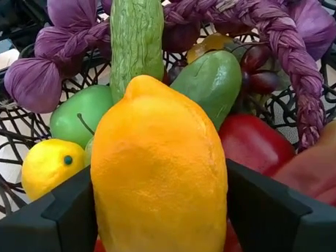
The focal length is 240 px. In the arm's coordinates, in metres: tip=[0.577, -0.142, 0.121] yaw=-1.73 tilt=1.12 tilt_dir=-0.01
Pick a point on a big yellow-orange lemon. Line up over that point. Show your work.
Big yellow-orange lemon: at (158, 176)
Spot straight below the gripper: (166, 172)
Offset right in the picture ≈ 0.002 m
Offset up in the picture ≈ -0.019 m
Picture right, in the arm's axes = (cos(yaw), sin(yaw)) = (cos(-1.73), sin(-1.73)) = (-0.159, -0.987)
Picture up, in the arm's axes = (-sin(yaw), cos(yaw)) = (0.987, -0.159)
Move = offset right × picture right + offset up × picture up = 0.002 × (-0.159, -0.987) + (-0.019) × (0.987, -0.159) = (-0.019, 0.001) m
Target = tip + move = (0.577, -0.142) + (-0.019, 0.001) = (0.558, -0.141) m
Distance to move = √((-0.019)² + 0.001²) = 0.019 m
Lined up already (within 0.02 m)? 0.019 < 0.02, so yes
